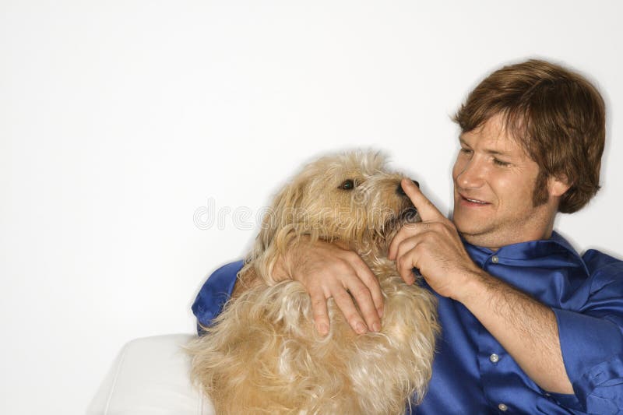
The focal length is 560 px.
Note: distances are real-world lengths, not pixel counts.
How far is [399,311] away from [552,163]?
100 cm

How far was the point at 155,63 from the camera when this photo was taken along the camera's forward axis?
112 inches

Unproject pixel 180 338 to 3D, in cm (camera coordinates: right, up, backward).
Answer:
(-69, -69, -293)

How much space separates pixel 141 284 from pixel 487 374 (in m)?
1.82

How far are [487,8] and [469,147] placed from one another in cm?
97

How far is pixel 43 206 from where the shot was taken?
2873mm

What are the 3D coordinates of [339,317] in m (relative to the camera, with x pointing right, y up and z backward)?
(0.11, -0.44, -2.22)

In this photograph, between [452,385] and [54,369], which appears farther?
[54,369]

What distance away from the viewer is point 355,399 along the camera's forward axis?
2.12m

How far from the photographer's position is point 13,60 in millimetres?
2730

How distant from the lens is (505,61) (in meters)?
3.12

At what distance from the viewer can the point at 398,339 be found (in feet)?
7.29

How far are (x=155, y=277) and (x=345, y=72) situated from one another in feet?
4.98

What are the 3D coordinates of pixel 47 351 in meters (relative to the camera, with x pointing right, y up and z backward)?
(-1.44, -0.78, -3.04)

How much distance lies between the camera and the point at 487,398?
230cm

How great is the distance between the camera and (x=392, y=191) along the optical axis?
2391 mm

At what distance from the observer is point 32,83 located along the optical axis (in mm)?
2758

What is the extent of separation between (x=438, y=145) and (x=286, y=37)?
104 cm

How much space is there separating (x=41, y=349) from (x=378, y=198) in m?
2.04

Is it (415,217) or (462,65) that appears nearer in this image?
(415,217)
